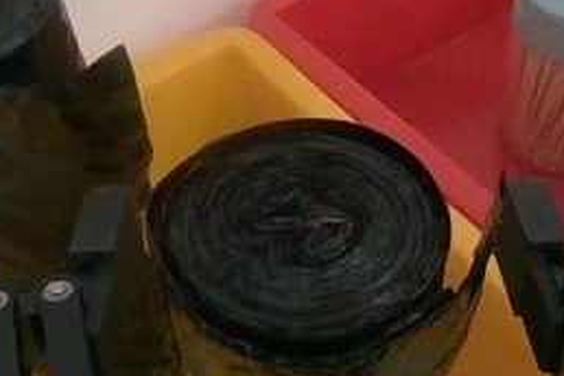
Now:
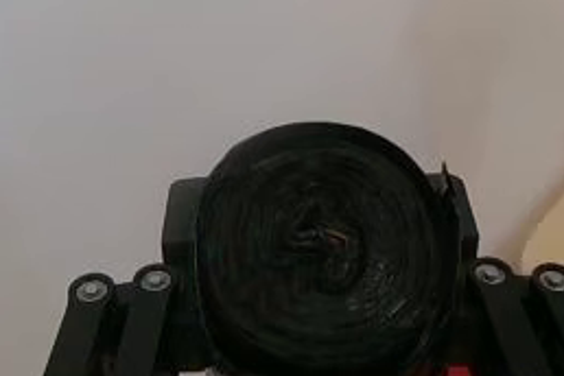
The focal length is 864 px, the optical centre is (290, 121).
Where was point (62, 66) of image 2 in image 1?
out of view
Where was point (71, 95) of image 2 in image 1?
out of view
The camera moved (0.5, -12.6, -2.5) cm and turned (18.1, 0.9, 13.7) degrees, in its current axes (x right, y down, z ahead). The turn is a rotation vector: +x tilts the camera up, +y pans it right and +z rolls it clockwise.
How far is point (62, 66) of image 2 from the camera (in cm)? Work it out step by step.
Same point in image 1: out of view, so can't triangulate
Estimated depth ≈ 27.8 cm
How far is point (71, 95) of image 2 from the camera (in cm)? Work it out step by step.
Same point in image 1: out of view, so can't triangulate
Estimated depth ≈ 28.2 cm
